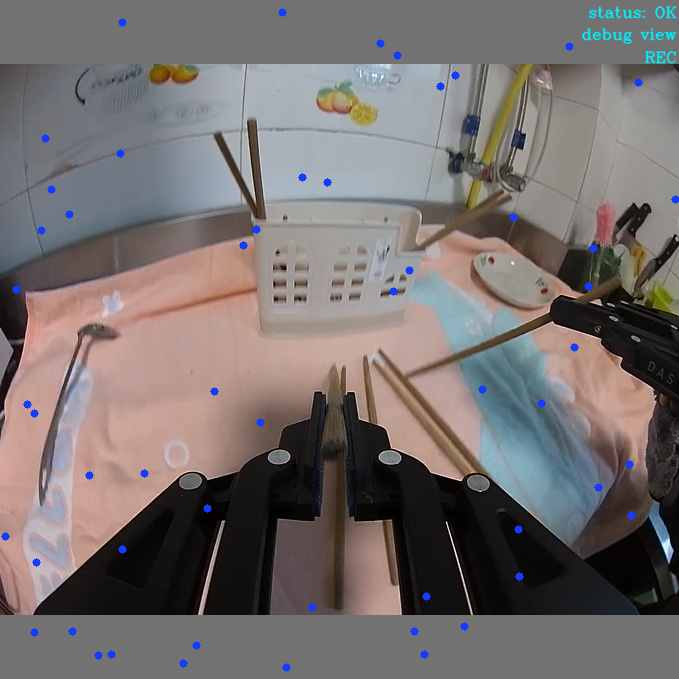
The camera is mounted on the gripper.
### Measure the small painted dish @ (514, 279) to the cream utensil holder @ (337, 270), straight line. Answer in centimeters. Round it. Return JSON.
{"answer_cm": 44}

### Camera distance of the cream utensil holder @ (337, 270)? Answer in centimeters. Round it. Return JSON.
{"answer_cm": 29}

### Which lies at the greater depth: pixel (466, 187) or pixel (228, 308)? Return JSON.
{"answer": "pixel (466, 187)"}

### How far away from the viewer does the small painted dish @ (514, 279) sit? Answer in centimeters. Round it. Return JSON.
{"answer_cm": 51}

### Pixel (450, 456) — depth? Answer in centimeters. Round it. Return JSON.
{"answer_cm": 24}

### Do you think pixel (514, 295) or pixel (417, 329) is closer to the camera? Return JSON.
{"answer": "pixel (417, 329)"}

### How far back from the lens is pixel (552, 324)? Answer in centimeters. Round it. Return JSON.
{"answer_cm": 42}

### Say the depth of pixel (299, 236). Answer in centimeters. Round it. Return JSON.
{"answer_cm": 25}

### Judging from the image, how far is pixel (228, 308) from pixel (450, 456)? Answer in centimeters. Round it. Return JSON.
{"answer_cm": 32}

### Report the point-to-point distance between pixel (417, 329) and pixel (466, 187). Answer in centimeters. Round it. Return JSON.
{"answer_cm": 36}

